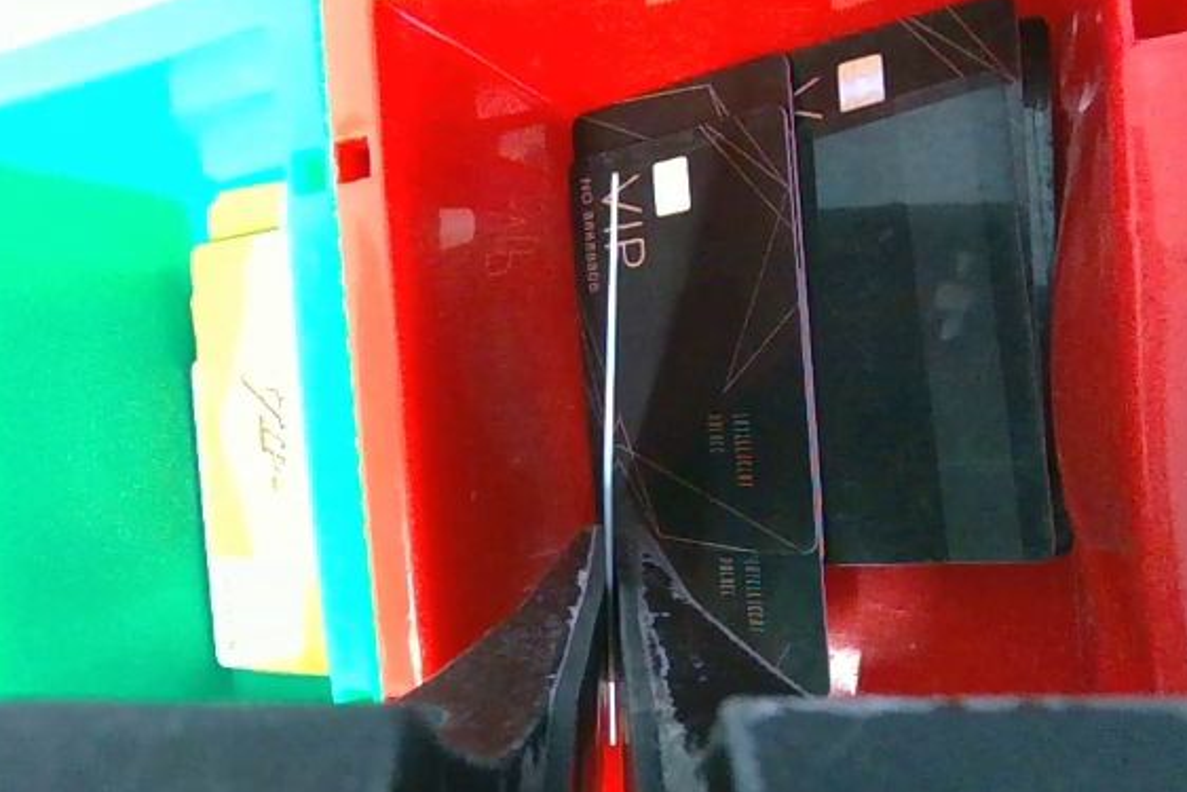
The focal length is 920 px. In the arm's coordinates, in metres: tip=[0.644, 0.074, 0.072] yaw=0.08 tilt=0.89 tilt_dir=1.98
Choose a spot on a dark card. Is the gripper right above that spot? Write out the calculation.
Dark card: pixel (909, 93)
Spot straight below the gripper: (690, 509)
Offset right in the image ≈ 0.042 m
Offset up in the image ≈ 0.078 m
Image right, in the arm's axes = (cos(yaw), sin(yaw)) = (cos(0.08), sin(0.08)) = (0.997, 0.080)
Image up, in the arm's axes = (-sin(yaw), cos(yaw)) = (-0.080, 0.997)
Move = offset right × image right + offset up × image up = 0.042 × (0.997, 0.080) + 0.078 × (-0.080, 0.997) = (0.036, 0.081) m
Target = tip + move = (0.644, 0.074) + (0.036, 0.081) = (0.680, 0.155) m
Length of the move = √(0.036² + 0.081²) = 0.089 m
Lined up (within 0.02 m)? 0.089 ≥ 0.02, so no
